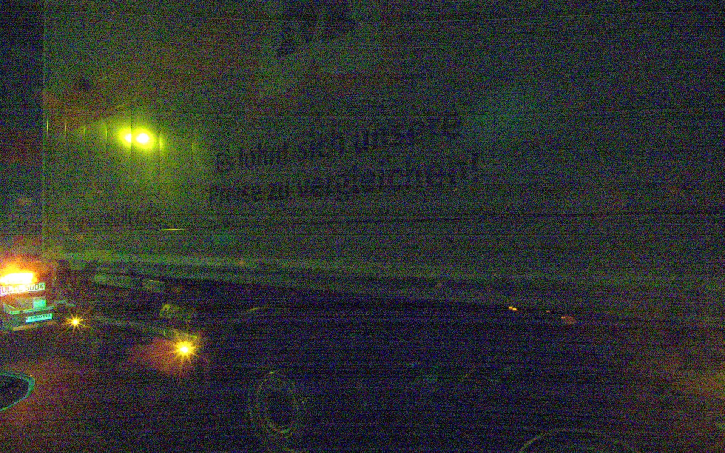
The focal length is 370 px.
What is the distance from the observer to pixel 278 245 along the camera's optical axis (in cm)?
212

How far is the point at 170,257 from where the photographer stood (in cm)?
256

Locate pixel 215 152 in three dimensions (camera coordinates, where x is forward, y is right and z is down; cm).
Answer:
(228, -91, -48)

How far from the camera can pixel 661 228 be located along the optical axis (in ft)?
4.01

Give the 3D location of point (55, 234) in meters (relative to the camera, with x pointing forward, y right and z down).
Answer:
(3.77, -3.13, 0.01)

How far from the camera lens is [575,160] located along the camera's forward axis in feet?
4.44

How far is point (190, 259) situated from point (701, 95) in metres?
2.57

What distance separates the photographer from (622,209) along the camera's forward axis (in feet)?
3.82

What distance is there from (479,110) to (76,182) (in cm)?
376

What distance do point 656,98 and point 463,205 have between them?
0.67m

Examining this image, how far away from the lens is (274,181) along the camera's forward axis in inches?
84.2

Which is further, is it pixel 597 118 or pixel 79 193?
pixel 79 193

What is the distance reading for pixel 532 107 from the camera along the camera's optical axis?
1.42 meters

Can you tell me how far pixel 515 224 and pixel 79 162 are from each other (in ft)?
12.7

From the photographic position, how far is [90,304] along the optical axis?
17.2 ft

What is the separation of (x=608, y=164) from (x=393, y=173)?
32.0 inches

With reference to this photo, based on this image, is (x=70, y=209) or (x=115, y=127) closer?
(x=115, y=127)

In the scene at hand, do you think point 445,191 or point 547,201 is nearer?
point 547,201

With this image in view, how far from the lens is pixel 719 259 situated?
113 cm

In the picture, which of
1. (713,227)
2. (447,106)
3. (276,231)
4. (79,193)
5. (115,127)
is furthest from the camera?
(79,193)

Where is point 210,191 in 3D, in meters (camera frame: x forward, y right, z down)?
(2.35, -0.97, -0.25)

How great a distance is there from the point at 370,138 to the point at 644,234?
3.70 ft

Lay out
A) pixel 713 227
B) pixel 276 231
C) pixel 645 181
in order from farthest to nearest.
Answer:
pixel 276 231, pixel 645 181, pixel 713 227
